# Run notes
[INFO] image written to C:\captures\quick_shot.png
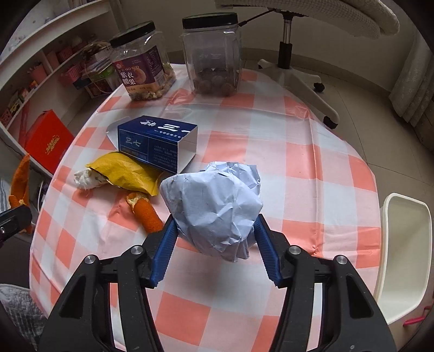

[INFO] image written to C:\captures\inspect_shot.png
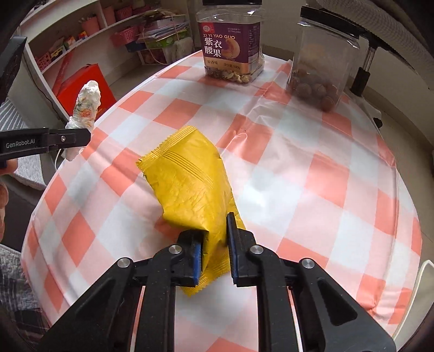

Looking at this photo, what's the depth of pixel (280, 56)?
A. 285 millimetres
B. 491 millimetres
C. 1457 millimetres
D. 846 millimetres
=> D
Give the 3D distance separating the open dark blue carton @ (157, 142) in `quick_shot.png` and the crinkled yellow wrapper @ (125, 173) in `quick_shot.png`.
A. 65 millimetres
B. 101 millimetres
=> A
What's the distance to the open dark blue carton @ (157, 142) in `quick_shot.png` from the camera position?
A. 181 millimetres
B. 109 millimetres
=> A
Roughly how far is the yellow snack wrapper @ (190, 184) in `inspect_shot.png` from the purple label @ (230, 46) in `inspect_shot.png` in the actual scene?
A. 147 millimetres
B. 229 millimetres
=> B
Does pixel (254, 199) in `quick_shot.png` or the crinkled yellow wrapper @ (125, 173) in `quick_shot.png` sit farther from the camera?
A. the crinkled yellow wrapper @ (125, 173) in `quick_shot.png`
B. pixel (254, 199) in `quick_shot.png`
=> A
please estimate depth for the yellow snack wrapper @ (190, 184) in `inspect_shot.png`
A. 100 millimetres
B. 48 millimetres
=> A
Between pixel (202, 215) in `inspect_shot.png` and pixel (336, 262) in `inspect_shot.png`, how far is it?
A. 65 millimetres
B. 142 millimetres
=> B
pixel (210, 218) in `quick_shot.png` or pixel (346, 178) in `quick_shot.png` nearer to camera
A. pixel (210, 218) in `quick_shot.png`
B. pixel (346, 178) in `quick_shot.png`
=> A
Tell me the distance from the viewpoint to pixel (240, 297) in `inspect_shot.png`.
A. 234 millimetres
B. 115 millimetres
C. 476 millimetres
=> B
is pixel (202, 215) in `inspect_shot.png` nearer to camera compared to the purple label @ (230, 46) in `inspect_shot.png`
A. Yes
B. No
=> A
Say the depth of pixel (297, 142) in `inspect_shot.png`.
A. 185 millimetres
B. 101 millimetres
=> A
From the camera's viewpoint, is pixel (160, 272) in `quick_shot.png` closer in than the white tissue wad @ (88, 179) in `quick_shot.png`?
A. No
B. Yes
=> B
